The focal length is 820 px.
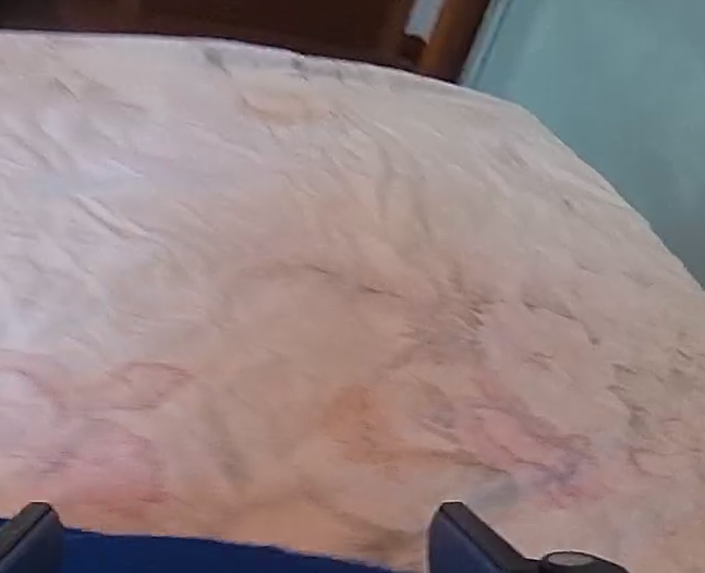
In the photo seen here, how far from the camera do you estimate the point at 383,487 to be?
31.4cm

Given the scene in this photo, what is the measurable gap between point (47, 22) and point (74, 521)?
1.99 meters

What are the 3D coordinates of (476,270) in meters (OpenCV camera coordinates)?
(0.071, -0.009, 0.464)

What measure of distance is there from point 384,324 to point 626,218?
0.28m

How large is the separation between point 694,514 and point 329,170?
28.9 centimetres

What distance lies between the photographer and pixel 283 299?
0.39 metres

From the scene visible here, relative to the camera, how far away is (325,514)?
29.4 centimetres

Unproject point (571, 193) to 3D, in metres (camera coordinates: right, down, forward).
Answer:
(0.166, -0.070, 0.599)

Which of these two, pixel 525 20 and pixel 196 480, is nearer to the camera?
pixel 196 480

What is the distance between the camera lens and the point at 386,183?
0.51 meters

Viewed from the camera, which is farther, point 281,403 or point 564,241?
point 564,241

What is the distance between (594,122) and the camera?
113.3cm

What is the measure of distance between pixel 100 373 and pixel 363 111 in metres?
0.33

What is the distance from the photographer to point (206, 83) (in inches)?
21.29

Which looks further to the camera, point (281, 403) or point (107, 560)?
point (281, 403)

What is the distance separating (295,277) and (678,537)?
22.4 centimetres

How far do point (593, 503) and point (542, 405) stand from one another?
60mm

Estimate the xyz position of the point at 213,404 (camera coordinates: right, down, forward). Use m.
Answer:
(-0.055, 0.047, 0.319)

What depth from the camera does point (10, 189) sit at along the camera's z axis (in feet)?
1.26

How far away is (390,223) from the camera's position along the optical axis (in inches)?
18.57

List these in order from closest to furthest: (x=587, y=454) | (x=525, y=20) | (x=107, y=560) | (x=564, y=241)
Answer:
1. (x=107, y=560)
2. (x=587, y=454)
3. (x=564, y=241)
4. (x=525, y=20)

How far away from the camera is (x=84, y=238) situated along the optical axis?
0.37 metres

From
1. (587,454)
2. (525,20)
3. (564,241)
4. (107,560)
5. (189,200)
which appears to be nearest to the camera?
(107,560)
